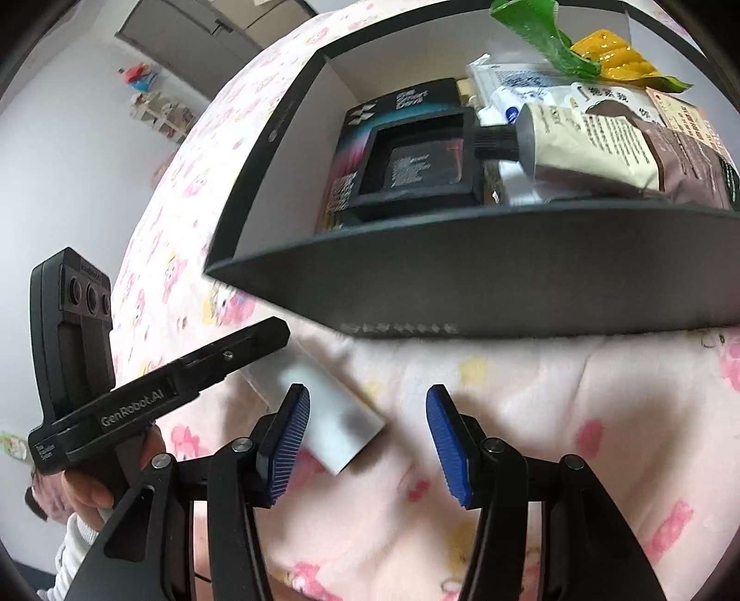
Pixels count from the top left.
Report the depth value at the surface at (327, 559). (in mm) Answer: 138mm
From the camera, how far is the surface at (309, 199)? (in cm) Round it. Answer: 17cm
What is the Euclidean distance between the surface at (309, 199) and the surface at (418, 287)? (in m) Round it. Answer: 0.12m
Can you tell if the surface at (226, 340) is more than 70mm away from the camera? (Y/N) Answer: Y
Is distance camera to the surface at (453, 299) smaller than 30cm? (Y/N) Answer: Y
